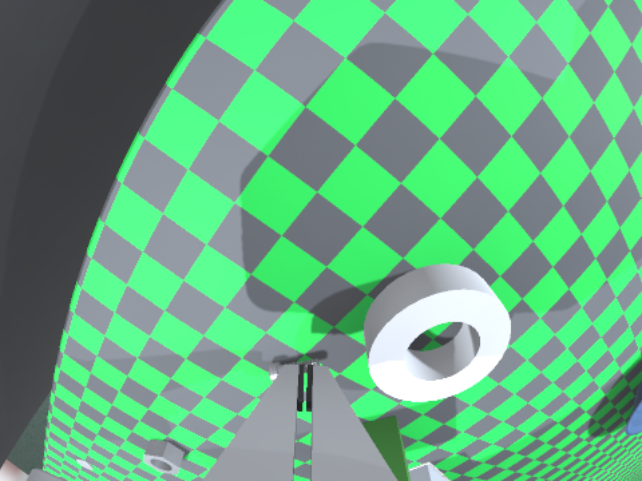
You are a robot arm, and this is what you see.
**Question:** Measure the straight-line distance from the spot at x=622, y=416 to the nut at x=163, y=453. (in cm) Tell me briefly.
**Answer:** 39.6 cm or so.

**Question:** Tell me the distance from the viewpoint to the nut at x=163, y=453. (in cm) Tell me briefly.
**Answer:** 17.3 cm or so.

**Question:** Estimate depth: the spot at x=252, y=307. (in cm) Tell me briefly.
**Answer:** 13.5 cm from the camera.

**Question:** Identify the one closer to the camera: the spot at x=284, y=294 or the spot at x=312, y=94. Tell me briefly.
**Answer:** That would be the spot at x=312, y=94.

